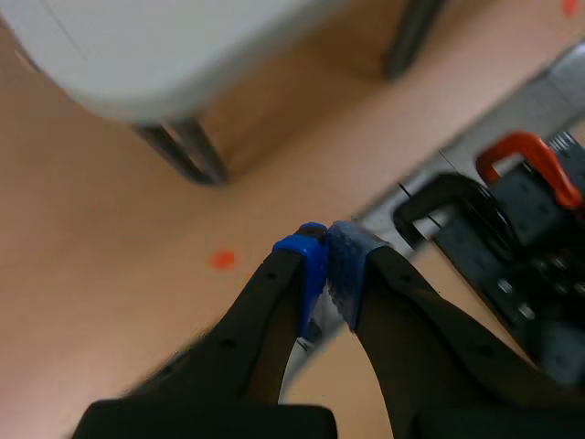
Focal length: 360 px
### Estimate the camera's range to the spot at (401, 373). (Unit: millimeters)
~87 millimeters

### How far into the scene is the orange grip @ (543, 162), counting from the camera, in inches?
~14 inches

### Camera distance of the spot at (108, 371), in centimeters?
~37 centimeters

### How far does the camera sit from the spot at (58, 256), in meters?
~0.39 meters

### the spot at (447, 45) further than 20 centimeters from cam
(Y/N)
Y

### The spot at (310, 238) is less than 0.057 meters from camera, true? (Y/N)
N

